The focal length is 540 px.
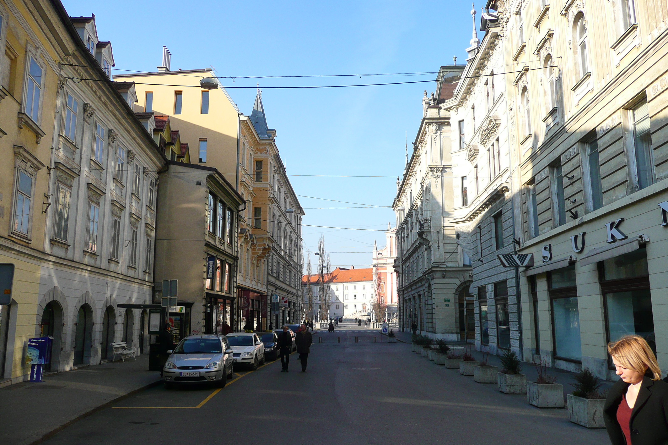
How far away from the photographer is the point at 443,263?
4206cm

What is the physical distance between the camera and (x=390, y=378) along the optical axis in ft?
57.8

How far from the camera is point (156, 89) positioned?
40.1 m

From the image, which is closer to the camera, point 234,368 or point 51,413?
point 51,413

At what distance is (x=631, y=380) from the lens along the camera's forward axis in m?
3.79

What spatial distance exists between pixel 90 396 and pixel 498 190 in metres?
18.9

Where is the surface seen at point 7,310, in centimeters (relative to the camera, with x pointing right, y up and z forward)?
(-904, -243, 1496)

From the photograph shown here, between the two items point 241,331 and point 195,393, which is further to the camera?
point 241,331

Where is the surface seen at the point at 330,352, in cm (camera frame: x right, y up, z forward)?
(-21, -764, 3175)

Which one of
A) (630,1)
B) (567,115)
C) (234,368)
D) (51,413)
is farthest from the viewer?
(234,368)

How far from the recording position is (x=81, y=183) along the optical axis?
1977 centimetres

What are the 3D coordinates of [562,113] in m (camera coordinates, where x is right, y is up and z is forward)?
(7.79, 3.72, 18.42)

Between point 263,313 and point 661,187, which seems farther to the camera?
point 263,313

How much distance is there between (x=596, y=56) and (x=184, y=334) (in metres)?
23.5

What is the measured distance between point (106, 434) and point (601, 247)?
43.1ft

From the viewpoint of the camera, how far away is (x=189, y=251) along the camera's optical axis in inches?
1217

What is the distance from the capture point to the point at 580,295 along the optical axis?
17078 millimetres

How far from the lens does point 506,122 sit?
968 inches

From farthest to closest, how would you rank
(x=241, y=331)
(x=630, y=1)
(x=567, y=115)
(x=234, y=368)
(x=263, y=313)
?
(x=263, y=313)
(x=241, y=331)
(x=234, y=368)
(x=567, y=115)
(x=630, y=1)

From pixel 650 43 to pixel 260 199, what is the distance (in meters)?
38.3

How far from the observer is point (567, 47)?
58.0 feet

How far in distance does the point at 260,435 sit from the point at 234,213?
3178 centimetres

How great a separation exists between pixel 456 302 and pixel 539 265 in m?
22.1
